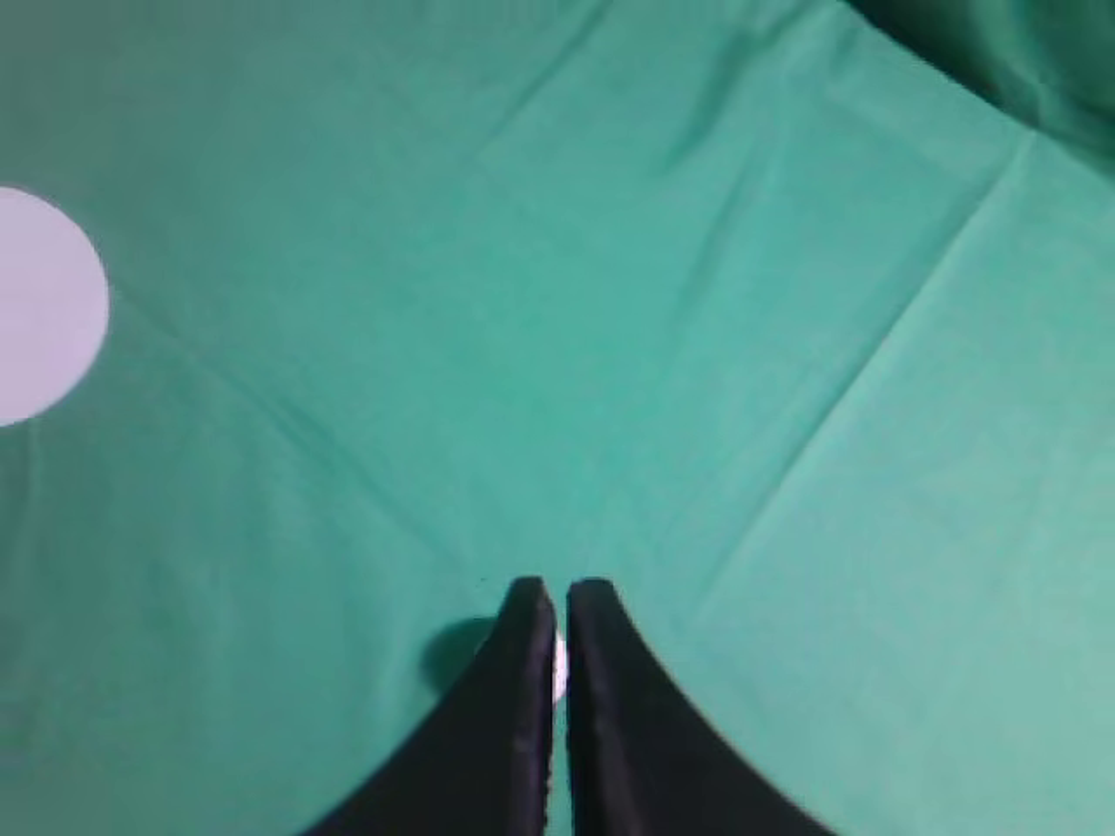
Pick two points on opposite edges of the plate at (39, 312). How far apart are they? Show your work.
Actual span ≈ 10.4 cm
Edge pixels: (55, 206), (55, 404)
Span in the image = 404 - 206 = 198 px
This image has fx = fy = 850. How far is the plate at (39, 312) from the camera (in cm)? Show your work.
Distance = focal length · actual span / span in the image = 850 · 10.4 / 198 = 44.6 cm
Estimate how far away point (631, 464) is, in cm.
41.4
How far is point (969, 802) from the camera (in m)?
0.371
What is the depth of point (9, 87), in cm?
47.4
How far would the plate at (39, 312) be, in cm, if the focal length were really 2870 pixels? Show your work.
Distance = focal length · actual span / span in the image = 2870 · 10.4 / 198 = 150.7 cm
